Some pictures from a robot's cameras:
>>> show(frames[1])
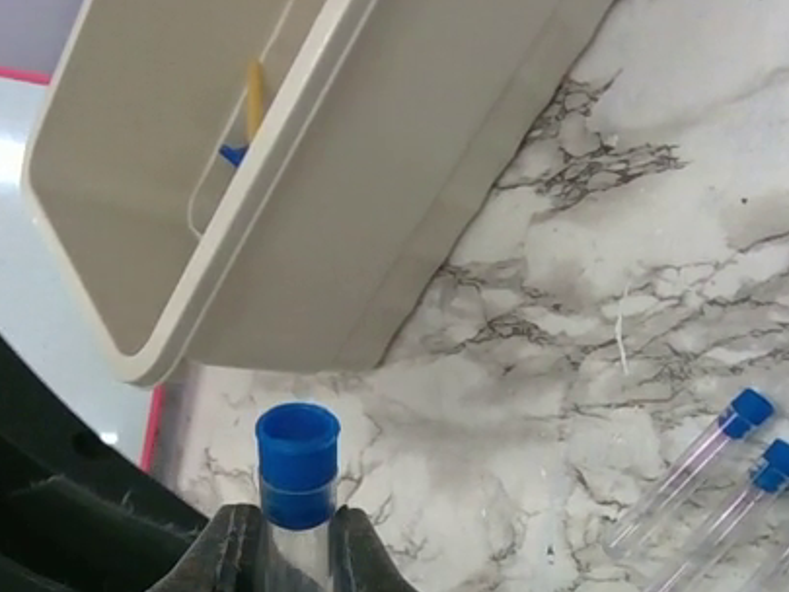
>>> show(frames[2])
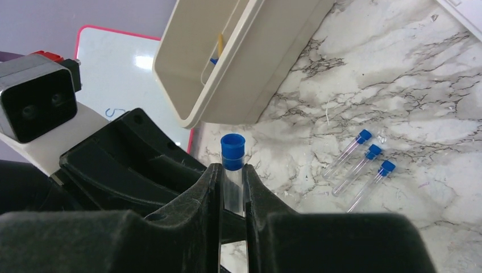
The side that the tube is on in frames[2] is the right.
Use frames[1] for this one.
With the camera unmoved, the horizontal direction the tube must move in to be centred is left.
